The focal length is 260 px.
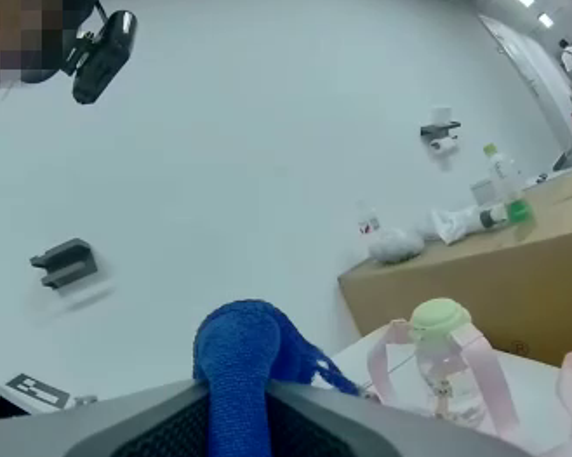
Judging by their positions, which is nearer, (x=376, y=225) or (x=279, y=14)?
(x=376, y=225)

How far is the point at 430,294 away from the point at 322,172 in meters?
0.647

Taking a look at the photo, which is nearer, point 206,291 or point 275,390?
point 275,390

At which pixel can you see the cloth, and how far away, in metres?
(232,350), 0.093 metres

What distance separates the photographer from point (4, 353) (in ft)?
1.678

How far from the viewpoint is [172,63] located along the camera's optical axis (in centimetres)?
101.4

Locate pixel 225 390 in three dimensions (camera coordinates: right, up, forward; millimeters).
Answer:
(-21, -59, 84)

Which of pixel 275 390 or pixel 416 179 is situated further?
pixel 416 179

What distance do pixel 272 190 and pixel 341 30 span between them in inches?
48.77

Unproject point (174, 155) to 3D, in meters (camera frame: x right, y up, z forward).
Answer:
(-0.401, 0.277, 0.899)

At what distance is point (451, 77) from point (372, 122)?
3.502ft

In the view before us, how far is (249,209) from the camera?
0.932 meters

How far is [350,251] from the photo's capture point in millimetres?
1018

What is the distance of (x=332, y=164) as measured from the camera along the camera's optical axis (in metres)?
1.106

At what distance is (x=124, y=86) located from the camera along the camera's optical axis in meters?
0.912

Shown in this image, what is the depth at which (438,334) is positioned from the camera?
0.288 meters

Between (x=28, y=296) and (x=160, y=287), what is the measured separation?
47.3 centimetres

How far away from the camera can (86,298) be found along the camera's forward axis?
672 mm
